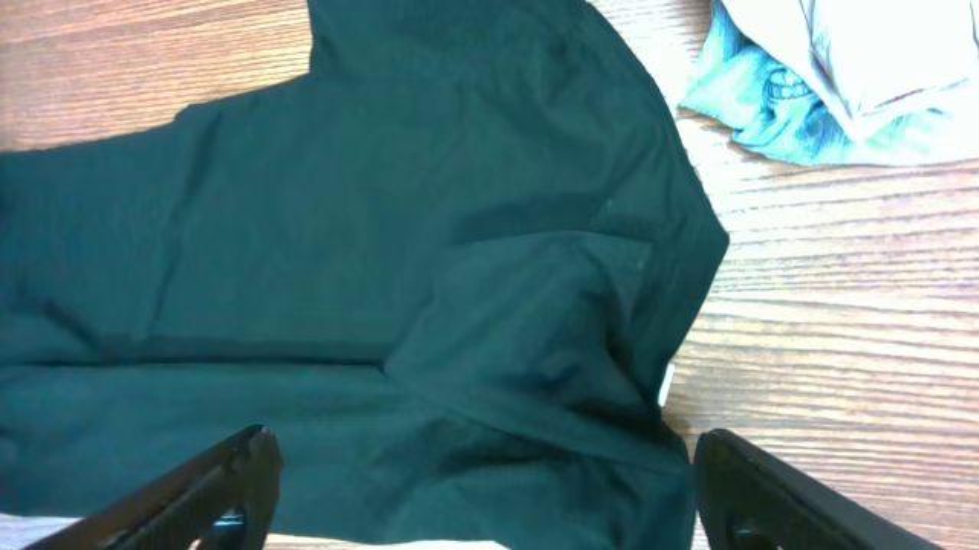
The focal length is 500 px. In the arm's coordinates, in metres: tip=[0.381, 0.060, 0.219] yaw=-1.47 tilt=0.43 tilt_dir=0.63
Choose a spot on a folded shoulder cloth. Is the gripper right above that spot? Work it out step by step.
Folded shoulder cloth: at (534, 338)
Where the gripper would land: (564, 314)
Gap right in the image ≈ -0.018 m
Gap up in the image ≈ -0.015 m
Image right, in the arm's axes = (cos(yaw), sin(yaw)) = (cos(-1.47), sin(-1.47)) = (0.101, -0.995)
Image up, in the arm's axes = (-sin(yaw), cos(yaw)) = (0.995, 0.101)
Move = gap right × image right + gap up × image up = -0.018 × (0.101, -0.995) + (-0.015) × (0.995, 0.101) = (-0.017, 0.016) m
Target = tip + move = (0.381, 0.060) + (-0.017, 0.016) = (0.364, 0.076) m
Length of the move = √((-0.017)² + 0.016²) = 0.023 m
Lined up (within 0.02 m)? 0.023 ≥ 0.02, so no
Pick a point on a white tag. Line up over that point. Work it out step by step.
White tag: at (667, 382)
Where the gripper would land: (564, 314)
Gap right in the image ≈ 0.061 m
Gap up in the image ≈ -0.042 m
Image right, in the arm's axes = (cos(yaw), sin(yaw)) = (cos(-1.47), sin(-1.47)) = (0.101, -0.995)
Image up, in the arm's axes = (-sin(yaw), cos(yaw)) = (0.995, 0.101)
Move = gap right × image right + gap up × image up = 0.061 × (0.101, -0.995) + (-0.042) × (0.995, 0.101) = (-0.036, -0.065) m
Target = tip + move = (0.381, 0.060) + (-0.036, -0.065) = (0.345, -0.005) m
Length of the move = √((-0.036)² + (-0.065)²) = 0.074 m
Lined up before the move (within 0.02 m)? 0.074 ≥ 0.02, so no
